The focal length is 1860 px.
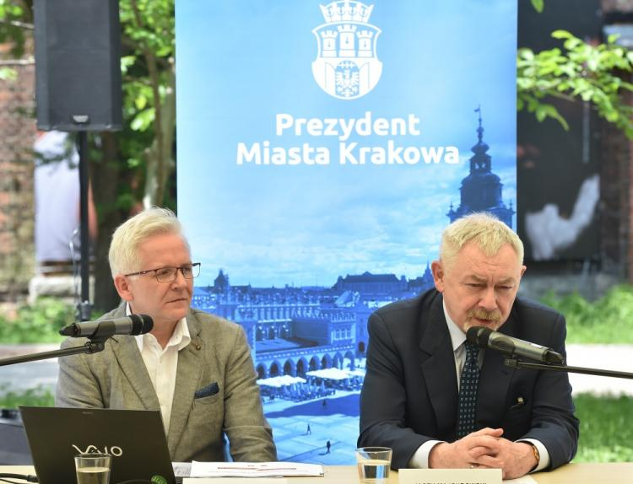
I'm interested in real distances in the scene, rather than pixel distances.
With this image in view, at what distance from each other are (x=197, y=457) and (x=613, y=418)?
7852 millimetres

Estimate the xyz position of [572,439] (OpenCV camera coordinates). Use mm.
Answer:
(792, 612, 5744)

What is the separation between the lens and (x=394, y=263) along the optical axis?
8.24m

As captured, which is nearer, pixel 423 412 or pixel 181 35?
pixel 423 412

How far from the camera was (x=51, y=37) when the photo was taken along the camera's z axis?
9.20 metres

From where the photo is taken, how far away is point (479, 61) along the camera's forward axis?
830cm

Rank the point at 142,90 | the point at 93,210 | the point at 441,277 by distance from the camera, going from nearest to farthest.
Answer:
the point at 441,277, the point at 142,90, the point at 93,210

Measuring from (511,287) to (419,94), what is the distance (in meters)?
2.74

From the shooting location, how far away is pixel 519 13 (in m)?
20.6

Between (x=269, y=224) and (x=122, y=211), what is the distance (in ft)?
40.5

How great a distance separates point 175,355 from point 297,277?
78.2 inches

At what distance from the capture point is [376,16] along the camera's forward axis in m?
8.24

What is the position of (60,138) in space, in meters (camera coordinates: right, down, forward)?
(-2.96, -1.19, 21.44)

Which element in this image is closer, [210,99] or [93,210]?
[210,99]

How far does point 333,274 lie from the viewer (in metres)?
8.22

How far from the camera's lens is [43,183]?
21757 mm

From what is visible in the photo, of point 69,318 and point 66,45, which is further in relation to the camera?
point 69,318

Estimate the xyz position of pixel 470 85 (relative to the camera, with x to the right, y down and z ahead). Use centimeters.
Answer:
(69, -70, 829)

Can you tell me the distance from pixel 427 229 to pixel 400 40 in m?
0.85

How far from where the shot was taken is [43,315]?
20820mm

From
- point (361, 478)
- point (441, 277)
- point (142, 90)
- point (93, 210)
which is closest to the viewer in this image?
point (361, 478)

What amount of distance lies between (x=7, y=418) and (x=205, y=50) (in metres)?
1.84

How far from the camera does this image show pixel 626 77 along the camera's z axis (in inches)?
852
